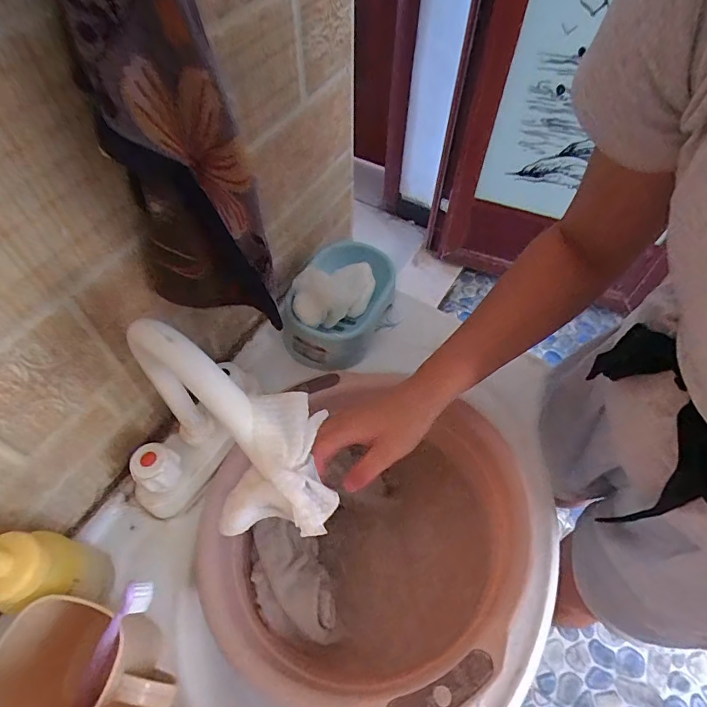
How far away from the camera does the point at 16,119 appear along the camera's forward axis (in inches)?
9.89

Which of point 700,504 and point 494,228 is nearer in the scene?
point 700,504

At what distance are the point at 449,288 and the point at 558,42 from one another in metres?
0.750

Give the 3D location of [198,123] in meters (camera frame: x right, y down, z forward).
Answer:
(-0.097, -0.143, 0.288)

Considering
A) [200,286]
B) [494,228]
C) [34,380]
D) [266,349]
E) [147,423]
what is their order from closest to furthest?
[34,380] → [200,286] → [147,423] → [266,349] → [494,228]

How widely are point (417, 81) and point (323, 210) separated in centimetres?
117.5

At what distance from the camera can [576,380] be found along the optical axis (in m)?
0.533

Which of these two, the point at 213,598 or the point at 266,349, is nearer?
the point at 213,598

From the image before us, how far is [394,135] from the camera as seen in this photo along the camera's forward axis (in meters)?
1.627

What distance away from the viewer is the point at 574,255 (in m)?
0.382

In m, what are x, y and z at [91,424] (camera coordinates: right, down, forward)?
(-0.230, 0.062, 0.405)

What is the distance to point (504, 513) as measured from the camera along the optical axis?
41.1 centimetres

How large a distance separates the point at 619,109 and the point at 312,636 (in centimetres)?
46.7

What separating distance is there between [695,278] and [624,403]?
0.195m

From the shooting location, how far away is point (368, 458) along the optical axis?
39.7 centimetres

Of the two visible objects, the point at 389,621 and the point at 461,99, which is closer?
the point at 389,621

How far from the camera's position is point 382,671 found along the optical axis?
15.80 inches

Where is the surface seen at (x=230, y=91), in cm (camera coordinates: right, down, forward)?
(-9.7, -20.7, 36.4)

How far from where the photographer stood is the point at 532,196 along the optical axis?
4.342ft

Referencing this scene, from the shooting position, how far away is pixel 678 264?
254 millimetres

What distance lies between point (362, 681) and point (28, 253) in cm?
41.8

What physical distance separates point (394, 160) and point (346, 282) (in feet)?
4.283

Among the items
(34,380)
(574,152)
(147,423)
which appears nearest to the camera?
(34,380)
